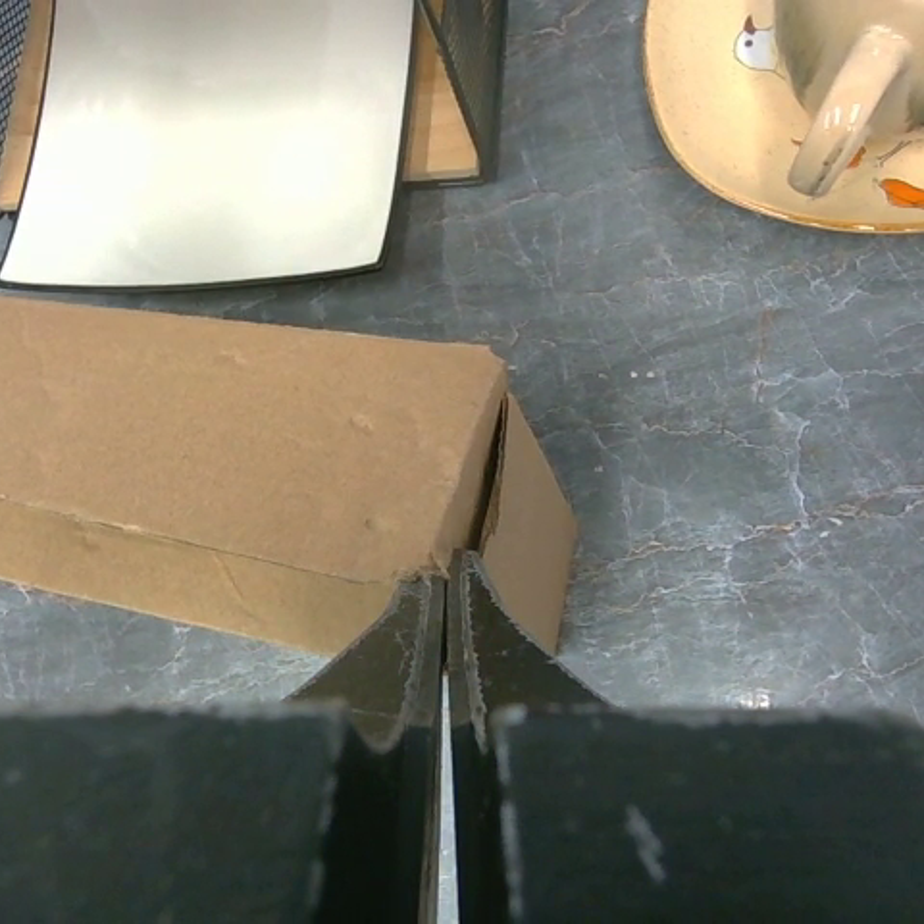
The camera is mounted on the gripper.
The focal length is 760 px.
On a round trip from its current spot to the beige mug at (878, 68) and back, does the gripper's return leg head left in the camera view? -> yes
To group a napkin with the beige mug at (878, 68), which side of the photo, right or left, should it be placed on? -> right
